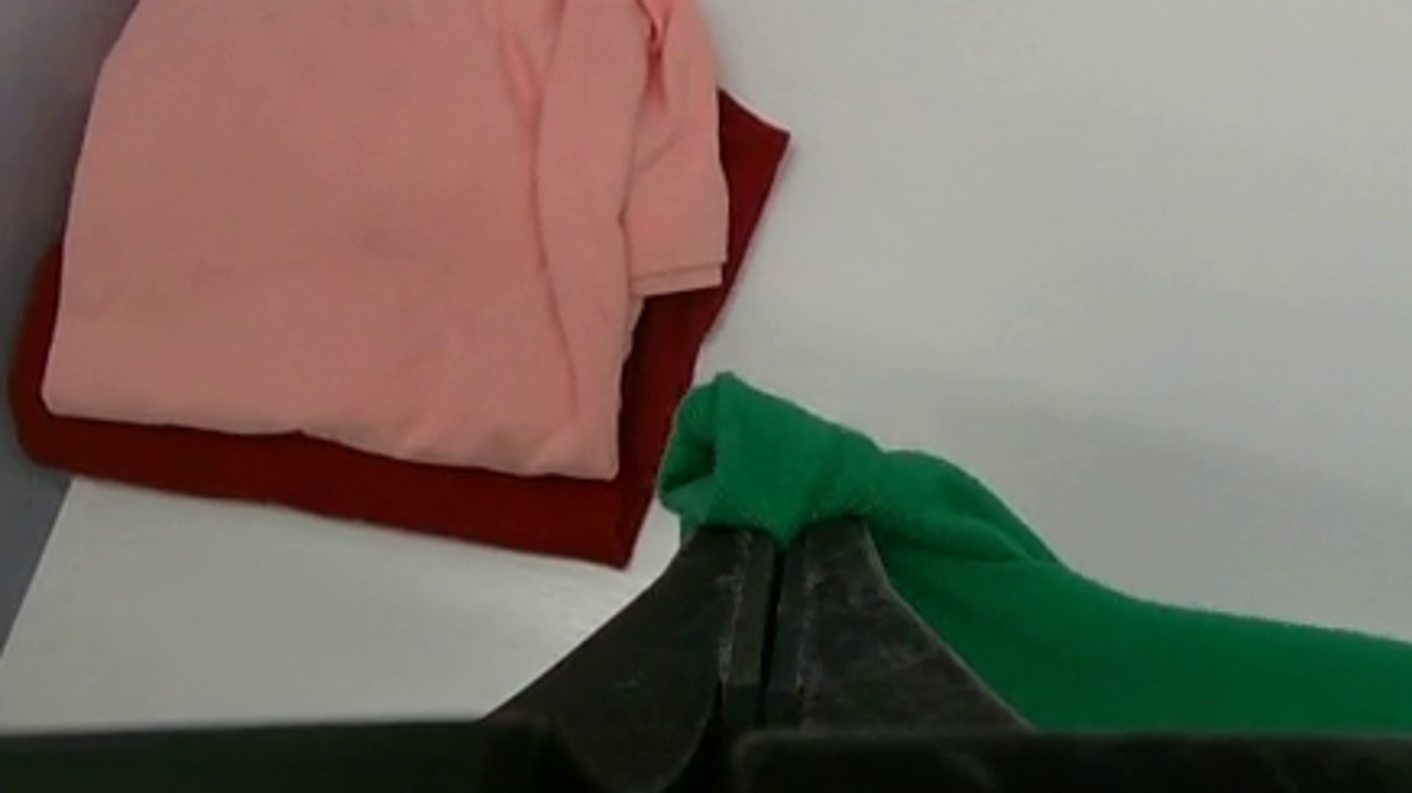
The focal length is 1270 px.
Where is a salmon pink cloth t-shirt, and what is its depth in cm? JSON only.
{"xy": [393, 179], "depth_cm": 46.3}
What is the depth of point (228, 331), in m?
0.445
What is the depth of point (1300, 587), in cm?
45.3
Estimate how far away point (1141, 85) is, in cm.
51.9
